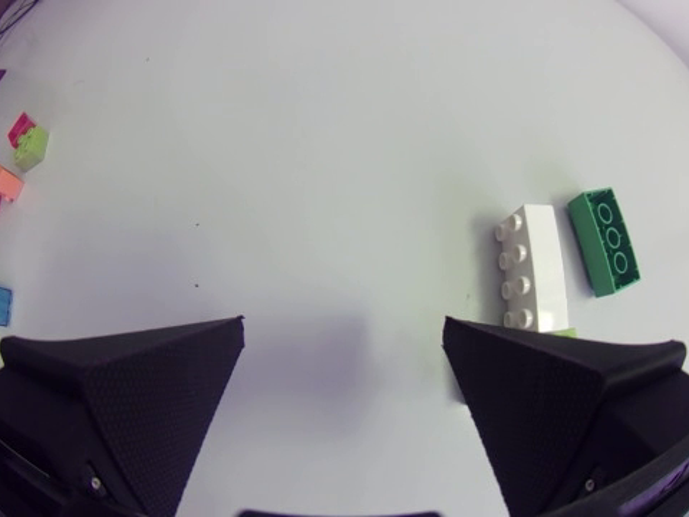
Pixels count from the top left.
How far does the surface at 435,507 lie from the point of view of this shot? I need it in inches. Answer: 5.4 inches
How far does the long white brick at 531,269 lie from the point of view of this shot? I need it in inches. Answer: 5.4 inches
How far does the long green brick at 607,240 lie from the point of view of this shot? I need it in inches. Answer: 5.8 inches
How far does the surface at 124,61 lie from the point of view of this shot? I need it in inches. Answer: 8.4 inches
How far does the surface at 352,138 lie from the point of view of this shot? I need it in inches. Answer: 7.3 inches
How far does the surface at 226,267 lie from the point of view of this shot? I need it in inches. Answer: 6.6 inches
